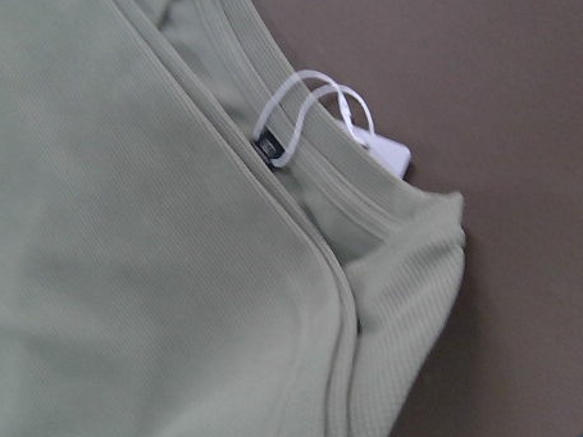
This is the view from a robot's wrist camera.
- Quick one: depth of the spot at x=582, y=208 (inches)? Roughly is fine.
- 10 in
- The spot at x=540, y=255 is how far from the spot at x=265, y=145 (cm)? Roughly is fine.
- 13 cm
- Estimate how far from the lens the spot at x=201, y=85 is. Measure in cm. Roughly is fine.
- 28 cm
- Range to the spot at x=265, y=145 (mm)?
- 277 mm
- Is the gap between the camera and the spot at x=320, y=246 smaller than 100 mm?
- nope
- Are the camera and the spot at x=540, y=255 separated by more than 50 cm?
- nope
